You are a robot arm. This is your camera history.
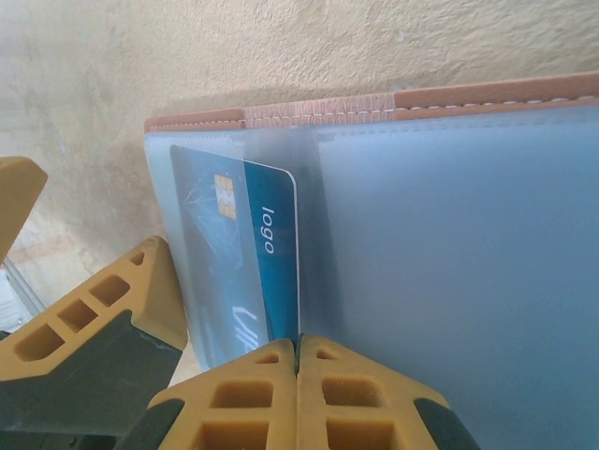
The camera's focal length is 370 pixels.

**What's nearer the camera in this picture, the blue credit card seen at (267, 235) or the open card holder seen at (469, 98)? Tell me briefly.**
The closer one is the open card holder.

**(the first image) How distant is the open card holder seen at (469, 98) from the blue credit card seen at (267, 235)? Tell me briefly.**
approx 54 millimetres

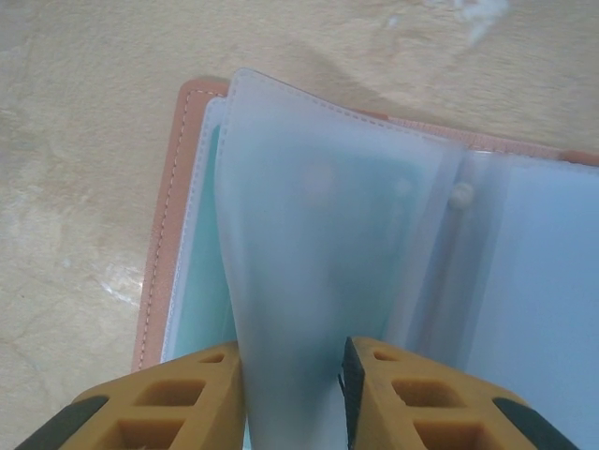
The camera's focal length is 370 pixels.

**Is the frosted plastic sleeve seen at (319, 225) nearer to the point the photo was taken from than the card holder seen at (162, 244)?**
yes

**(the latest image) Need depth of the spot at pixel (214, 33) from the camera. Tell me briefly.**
Looks like 105 millimetres.

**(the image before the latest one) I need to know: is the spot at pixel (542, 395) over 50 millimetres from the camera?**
yes

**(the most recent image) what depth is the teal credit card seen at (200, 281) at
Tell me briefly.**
Maybe 111 millimetres.

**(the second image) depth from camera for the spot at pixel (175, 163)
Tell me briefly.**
Depth: 109 millimetres.

